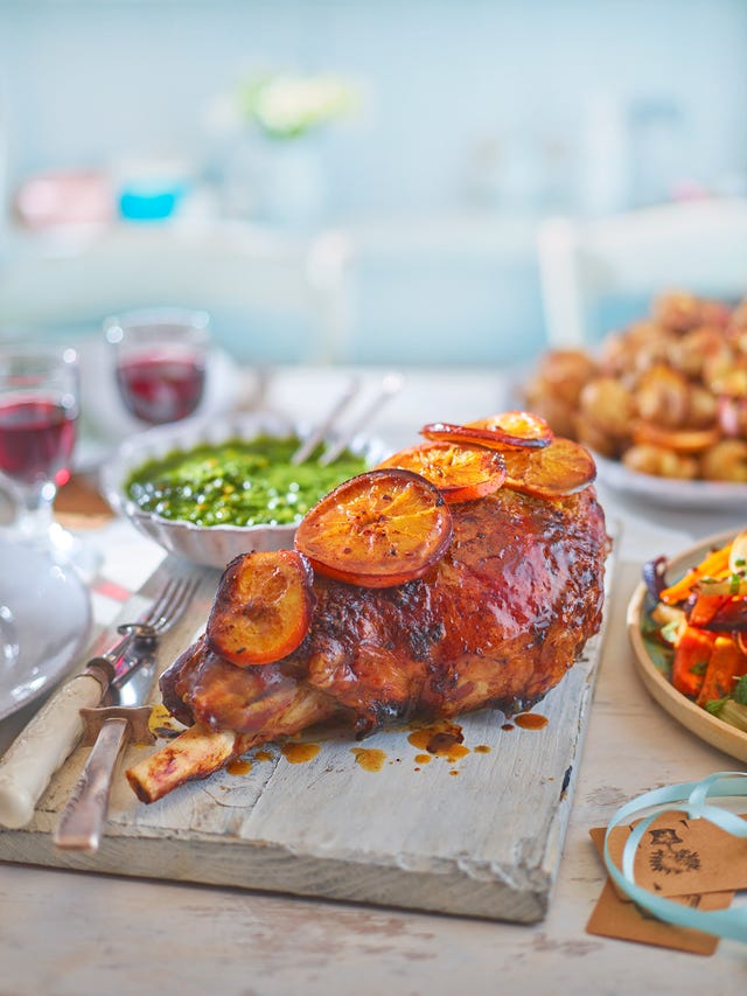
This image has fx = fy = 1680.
Query: At what distance from the camera does the brown paper gift tag @ 639,919 appear?
Result: 75.7 cm, roughly.
Query: Less than 40 cm from the camera: is that where the spot at 538,505 is? True or false?
Result: false
Query: Tell me the distance from the viewpoint to the wine glass @ 160,361.
Result: It's roughly 130.9 cm from the lens.
Query: Find the distance between the carving knife @ 110,749 and the camera.
Result: Close to 80.8 cm.
